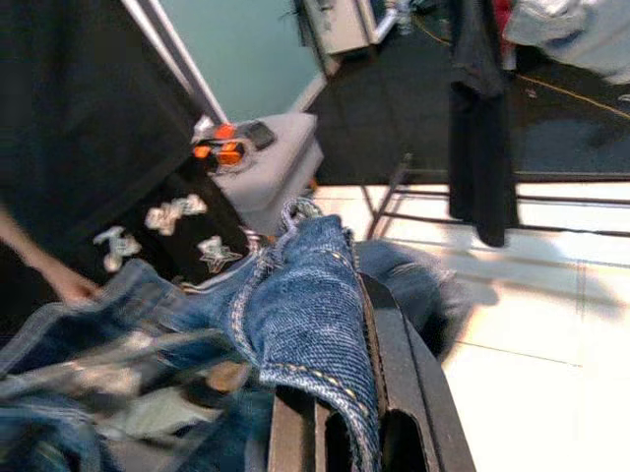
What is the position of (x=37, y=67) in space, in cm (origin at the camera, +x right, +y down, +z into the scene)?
(-38.3, -22.8, 56.1)

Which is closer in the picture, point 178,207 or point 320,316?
point 320,316

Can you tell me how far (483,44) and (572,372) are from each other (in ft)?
2.31

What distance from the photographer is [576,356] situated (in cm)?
87.6

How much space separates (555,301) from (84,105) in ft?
3.50

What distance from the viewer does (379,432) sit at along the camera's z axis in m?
0.06

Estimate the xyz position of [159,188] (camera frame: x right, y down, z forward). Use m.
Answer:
(-0.256, -0.071, 0.671)

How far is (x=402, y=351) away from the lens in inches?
2.82

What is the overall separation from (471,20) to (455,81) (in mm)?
106

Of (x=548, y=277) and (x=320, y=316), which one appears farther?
(x=548, y=277)

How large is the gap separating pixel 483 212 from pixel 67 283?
83.6 centimetres

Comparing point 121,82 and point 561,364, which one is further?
point 561,364

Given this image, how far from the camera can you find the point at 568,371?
86.4 cm

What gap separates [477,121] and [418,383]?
78.4 centimetres

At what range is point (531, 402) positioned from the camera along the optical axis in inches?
33.57

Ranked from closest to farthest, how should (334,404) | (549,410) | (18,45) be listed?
(334,404), (18,45), (549,410)

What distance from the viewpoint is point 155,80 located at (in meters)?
0.66

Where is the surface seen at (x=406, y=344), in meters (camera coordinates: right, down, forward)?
(0.017, 0.021, 0.073)

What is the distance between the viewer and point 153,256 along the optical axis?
2.349ft

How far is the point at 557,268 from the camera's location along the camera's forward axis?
3.347 feet

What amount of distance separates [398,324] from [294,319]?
0.02 metres

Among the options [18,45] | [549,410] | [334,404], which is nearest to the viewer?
[334,404]

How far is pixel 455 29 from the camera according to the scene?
0.68m
